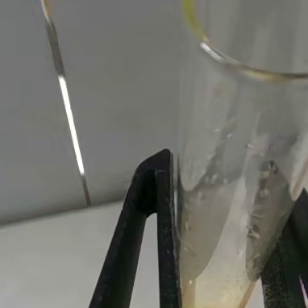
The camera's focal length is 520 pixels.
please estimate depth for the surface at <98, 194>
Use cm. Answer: Approximately 48.8 cm.
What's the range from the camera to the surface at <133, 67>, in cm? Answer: It's 39.5 cm away.
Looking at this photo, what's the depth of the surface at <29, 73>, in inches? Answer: Roughly 14.9 in.
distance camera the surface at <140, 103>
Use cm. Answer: Its depth is about 42.1 cm.
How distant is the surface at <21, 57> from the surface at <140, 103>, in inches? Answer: Just about 3.9 in.
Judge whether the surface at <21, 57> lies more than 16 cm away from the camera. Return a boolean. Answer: True
